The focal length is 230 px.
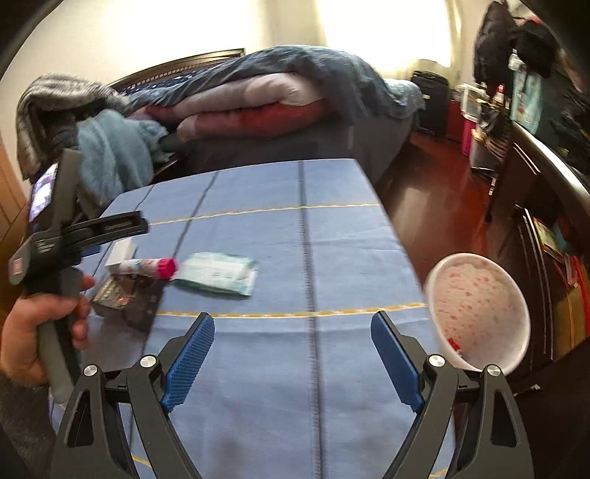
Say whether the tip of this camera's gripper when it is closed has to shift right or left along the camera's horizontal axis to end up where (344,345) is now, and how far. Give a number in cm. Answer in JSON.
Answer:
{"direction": "right", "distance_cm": 4.2}

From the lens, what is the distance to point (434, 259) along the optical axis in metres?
0.849

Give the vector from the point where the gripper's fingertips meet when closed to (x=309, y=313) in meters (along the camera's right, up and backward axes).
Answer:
(0.014, -0.016, -0.065)

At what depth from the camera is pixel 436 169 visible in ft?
4.584

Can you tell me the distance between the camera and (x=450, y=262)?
0.311 meters

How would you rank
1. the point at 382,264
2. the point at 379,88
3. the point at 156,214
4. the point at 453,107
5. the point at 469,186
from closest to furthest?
the point at 382,264
the point at 156,214
the point at 379,88
the point at 469,186
the point at 453,107

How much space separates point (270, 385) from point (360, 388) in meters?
0.069

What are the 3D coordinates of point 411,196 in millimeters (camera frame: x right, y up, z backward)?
(707, 335, -1171)

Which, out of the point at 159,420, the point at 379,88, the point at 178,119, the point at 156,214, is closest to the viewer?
the point at 159,420

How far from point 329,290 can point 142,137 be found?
791 millimetres

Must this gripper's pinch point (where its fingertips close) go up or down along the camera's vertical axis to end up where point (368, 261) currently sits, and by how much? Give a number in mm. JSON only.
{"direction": "up", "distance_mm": 28}

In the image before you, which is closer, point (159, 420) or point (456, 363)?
point (159, 420)

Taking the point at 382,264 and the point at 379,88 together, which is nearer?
the point at 382,264

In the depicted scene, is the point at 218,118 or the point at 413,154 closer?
the point at 218,118

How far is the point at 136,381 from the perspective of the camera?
0.054 metres

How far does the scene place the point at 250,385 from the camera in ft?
0.503

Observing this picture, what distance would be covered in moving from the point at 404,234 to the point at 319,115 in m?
0.727

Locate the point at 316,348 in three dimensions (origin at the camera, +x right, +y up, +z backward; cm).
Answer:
(2.0, -7.7, -17.1)

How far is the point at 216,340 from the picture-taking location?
182mm

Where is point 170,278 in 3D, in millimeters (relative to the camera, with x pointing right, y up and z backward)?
(-138, -28, -232)

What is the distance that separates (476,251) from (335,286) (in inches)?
42.40

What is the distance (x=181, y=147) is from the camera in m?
0.729

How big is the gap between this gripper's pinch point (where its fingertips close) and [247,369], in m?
0.076

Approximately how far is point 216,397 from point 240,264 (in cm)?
13.0

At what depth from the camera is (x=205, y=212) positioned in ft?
1.053

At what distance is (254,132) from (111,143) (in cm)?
48.2

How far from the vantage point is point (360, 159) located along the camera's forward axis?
69.2cm
